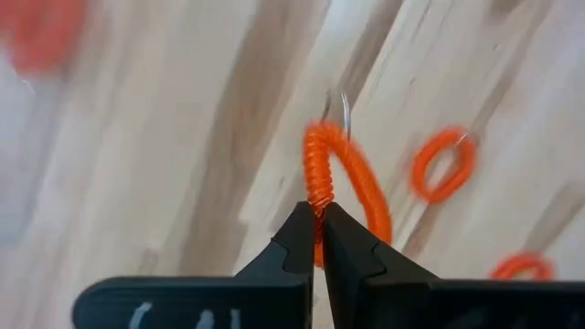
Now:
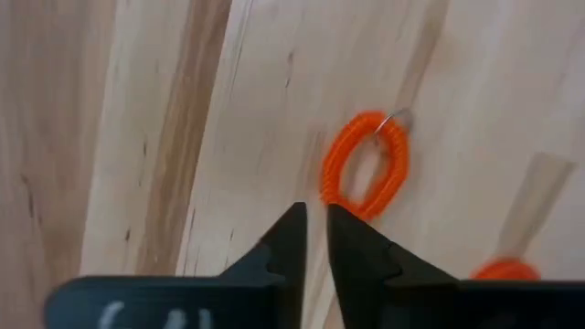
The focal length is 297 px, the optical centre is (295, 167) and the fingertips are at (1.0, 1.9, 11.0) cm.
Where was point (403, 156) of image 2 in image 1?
[470, 163]
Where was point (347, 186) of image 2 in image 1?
[428, 176]
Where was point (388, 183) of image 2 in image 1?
[455, 179]
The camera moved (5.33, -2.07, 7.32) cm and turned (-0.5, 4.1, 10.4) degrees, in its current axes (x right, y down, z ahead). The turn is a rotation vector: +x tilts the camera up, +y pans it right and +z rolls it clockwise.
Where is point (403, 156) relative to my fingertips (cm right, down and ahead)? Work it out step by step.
Same point in image 1: (470, 163)
Lens distortion: small
With the camera's turn undone = (470, 163) rotated by (0.5, -4.1, -10.4) degrees = (439, 132)
Shift in x = 439 - 403 = 36 px
Pixels from centre = 439 - 295 = 144 px
Depth = (focal length * move right - pixels from centre * move ahead) / shift = (297 * 5.33 - 144 * 7.32) / 36 = (1583.01 - 1054.08) / 36 = 528.93 / 36 = 14.7 cm
Right of the camera = (x - centre x) * depth / focal length = (403 - 295) * 14.7 / 297 = 5.3 cm
Down from the camera = (y - centre y) * depth / focal length = (156 - 167) * 14.7 / 297 = -0.5 cm
Offset = (right, down, depth) - fingertips = (5.3, -0.5, 14.7) - (1.0, 1.9, 11.0) = (4.3, -2.4, 3.7) cm
Between the fingers? no
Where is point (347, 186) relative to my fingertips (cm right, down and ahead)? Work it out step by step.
Same point in image 1: (428, 176)
Lens distortion: small
With the camera's turn undone = (428, 176) rotated by (0.5, -4.1, -10.4) degrees = (403, 152)
Shift in x = 403 - 347 = 56 px
Pixels from centre = 403 - 295 = 108 px
Depth = (focal length * move right - pixels from centre * move ahead) / shift = (297 * 5.33 - 108 * 7.32) / 56 = (1583.01 - 790.56) / 56 = 792.45 / 56 = 14.2 cm
Right of the camera = (x - centre x) * depth / focal length = (347 - 295) * 14.2 / 297 = 2.5 cm
Down from the camera = (y - centre y) * depth / focal length = (186 - 167) * 14.2 / 297 = 0.9 cm
Offset = (right, down, depth) - fingertips = (2.5, 0.9, 14.2) - (1.0, 1.9, 11.0) = (1.5, -1.0, 3.2) cm
Between the fingers? no
